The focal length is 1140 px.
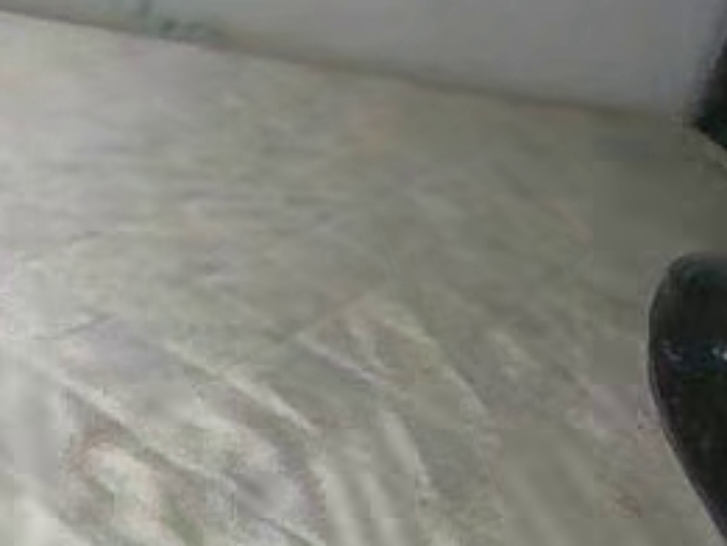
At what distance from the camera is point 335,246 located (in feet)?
3.260

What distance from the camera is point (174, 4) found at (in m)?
1.344

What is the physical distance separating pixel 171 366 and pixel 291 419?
0.293 ft

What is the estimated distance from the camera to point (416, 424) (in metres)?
0.800

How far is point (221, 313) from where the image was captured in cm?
84.7

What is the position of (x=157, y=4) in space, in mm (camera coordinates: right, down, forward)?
(-251, -325, 1338)

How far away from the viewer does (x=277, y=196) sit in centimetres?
104.8

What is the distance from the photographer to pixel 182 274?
0.878 m

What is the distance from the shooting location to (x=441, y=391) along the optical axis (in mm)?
844

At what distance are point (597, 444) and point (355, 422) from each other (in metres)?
0.189

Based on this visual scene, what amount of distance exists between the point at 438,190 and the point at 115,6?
465mm

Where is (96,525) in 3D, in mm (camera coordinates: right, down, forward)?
(-149, 139, 622)

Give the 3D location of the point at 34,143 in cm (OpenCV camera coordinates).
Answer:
(-29.7, -11.6, 99.2)

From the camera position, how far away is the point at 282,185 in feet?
3.511

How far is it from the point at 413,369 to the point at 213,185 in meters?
0.285

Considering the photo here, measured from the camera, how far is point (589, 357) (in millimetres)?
960

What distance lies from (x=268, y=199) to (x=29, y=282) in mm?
291

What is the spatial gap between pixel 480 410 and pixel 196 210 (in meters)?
0.309
